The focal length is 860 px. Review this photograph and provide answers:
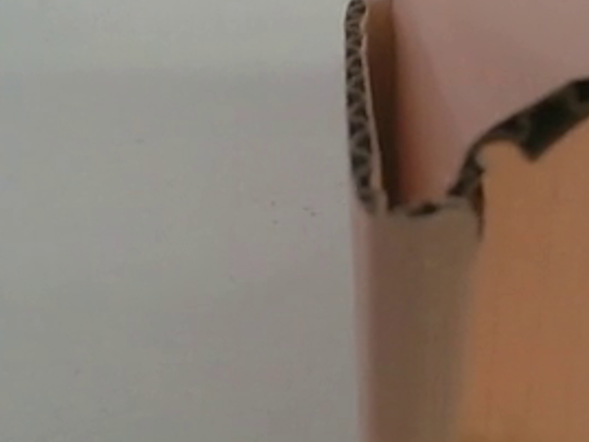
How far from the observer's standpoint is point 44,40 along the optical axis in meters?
0.293

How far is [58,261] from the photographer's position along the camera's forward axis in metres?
0.249

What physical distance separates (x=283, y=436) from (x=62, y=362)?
6.2 cm

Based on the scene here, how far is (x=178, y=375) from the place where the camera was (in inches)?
9.17

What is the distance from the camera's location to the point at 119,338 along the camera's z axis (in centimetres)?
23.7

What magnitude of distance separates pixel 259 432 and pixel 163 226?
69 mm

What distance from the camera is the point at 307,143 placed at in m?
0.278

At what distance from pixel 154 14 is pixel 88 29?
23mm

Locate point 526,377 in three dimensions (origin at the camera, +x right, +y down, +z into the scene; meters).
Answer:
(0.028, 0.019, 0.100)

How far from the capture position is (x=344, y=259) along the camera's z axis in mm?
256

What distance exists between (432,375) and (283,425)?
0.587 ft

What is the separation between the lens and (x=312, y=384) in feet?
0.769

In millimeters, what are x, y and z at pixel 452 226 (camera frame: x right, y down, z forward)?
(9, 0, 49)

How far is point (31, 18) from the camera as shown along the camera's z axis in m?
0.298

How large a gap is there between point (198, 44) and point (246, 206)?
68mm

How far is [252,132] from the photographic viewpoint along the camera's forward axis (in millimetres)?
279

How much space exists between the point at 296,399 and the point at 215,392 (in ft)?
0.071

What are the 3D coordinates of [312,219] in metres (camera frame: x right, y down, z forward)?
(0.006, 0.000, 0.263)
